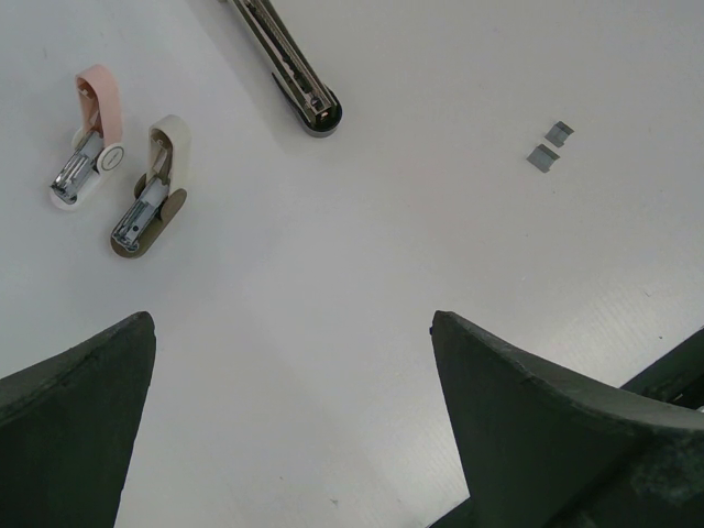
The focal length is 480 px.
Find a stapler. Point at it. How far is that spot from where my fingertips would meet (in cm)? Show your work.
Where the fingertips would meet: pixel (292, 323), depth ≈ 14.9 cm
Stapler: pixel (157, 189), depth ≈ 32.8 cm
Forward = object depth − fingertip depth = 32.8 − 14.9 = 17.9 cm
Right of the fingertips ≈ -9.6 cm
Down from the fingertips ≈ -7.2 cm
Distance = √(forward² + right² + down²) = √(17.9² + (-9.6)² + (-7.2)²) = 21.6 cm
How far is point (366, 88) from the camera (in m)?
0.354
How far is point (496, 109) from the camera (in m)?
0.348
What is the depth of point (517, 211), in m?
0.341
